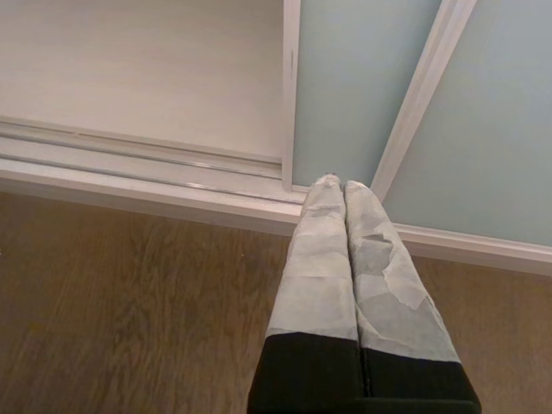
**farther from camera: pixel <123, 148> or pixel <49, 7>?**
pixel <49, 7>

**How far off is pixel <465, 85> from whoever took this picture? I need it in millimeters.**
402 millimetres

**Give me the depth of pixel <403, 193>. I need it in millimeters.**
599 millimetres

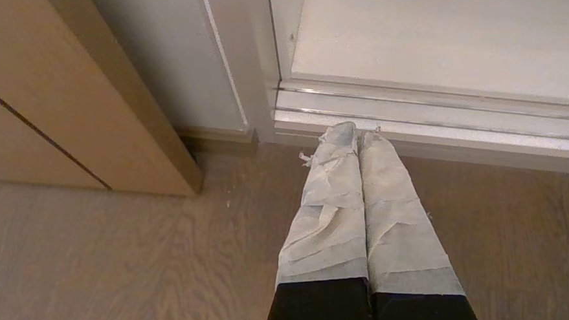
**farther from camera: pixel <34, 165> or pixel <72, 77>?**
pixel <34, 165>

**How far off is pixel <174, 119> from whoever took this picture? I need it in millimeters.**
751 millimetres

**Give me the depth of pixel <408, 108>. I need it in millimeters.**
757 millimetres

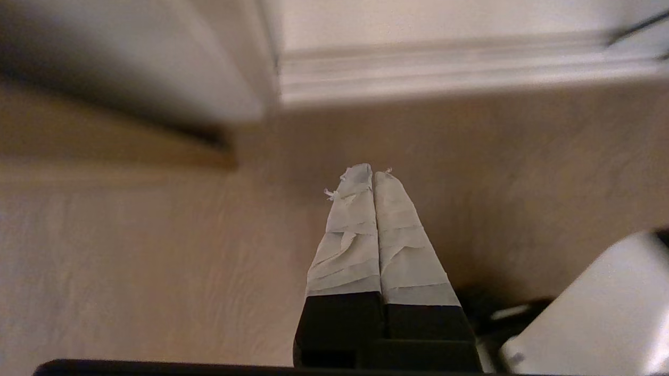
**How far off is pixel <16, 276> from whoever took this picture? I need it in millimeters.**
776 millimetres

**Give me the depth of pixel <32, 255>. I need it in millimeters.**
776 millimetres

